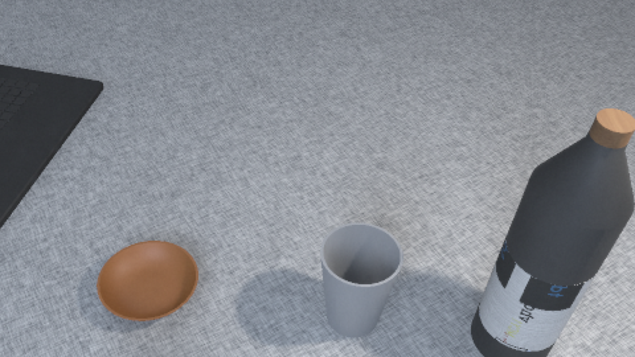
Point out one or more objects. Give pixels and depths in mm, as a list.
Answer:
- bowl (147, 280): 754 mm
- cup (359, 265): 724 mm
- bottle (556, 245): 558 mm

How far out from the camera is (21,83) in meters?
1.01

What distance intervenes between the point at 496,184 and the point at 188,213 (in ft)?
1.40

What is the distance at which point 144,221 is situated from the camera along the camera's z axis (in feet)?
2.72

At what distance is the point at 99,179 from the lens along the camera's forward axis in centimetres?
88.0

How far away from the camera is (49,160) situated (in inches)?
35.27

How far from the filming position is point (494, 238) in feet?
2.73

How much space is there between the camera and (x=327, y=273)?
2.115ft

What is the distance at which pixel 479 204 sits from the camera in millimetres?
877

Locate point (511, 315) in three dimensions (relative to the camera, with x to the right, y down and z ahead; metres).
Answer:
(0.194, 0.137, 0.641)

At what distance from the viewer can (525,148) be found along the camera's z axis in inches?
37.97

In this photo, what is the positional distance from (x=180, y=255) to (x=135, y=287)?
64 mm

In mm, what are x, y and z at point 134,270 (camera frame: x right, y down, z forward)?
(-221, 111, 763)
